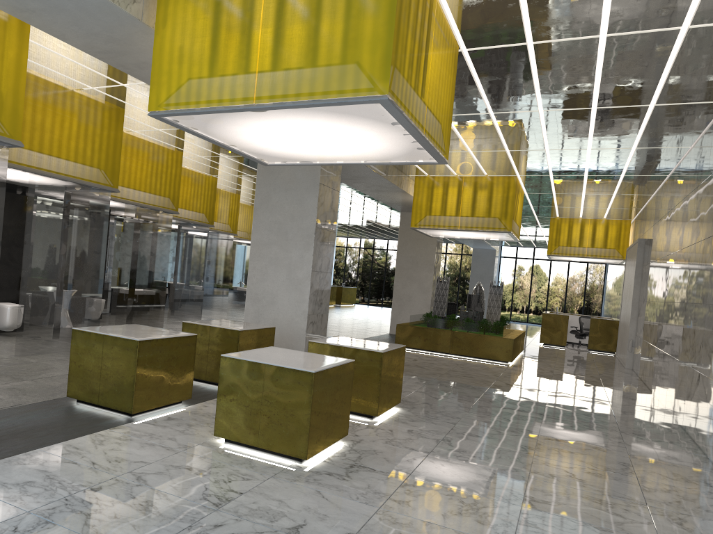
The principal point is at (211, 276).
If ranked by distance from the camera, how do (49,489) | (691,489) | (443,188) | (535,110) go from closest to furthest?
(49,489), (691,489), (535,110), (443,188)

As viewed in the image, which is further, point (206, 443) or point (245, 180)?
point (245, 180)

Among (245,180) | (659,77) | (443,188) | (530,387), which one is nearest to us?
(659,77)

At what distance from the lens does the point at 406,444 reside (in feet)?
27.6

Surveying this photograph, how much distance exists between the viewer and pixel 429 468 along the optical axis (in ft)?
24.4

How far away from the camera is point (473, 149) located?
15.5 metres

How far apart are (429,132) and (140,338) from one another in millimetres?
4816

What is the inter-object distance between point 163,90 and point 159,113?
0.29m

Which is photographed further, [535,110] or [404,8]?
[535,110]

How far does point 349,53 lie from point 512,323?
19.0m

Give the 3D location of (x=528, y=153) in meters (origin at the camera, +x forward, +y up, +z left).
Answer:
(15.29, 3.16, -8.14)

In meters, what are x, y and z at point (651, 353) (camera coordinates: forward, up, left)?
(16.45, -2.15, -12.15)

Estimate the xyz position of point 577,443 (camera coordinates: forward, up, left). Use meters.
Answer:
(9.37, -2.65, -5.75)

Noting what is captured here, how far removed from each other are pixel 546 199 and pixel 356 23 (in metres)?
19.7

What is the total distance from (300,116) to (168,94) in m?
1.69

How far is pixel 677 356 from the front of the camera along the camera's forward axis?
12.5 m

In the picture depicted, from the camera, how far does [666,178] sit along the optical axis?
55.7 ft

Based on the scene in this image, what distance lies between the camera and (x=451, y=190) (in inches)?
764

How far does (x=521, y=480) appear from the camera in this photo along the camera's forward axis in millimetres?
7289

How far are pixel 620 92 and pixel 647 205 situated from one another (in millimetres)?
13424

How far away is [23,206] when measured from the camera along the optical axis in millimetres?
15957

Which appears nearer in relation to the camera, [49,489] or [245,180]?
[49,489]

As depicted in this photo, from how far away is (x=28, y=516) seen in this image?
16.7 ft
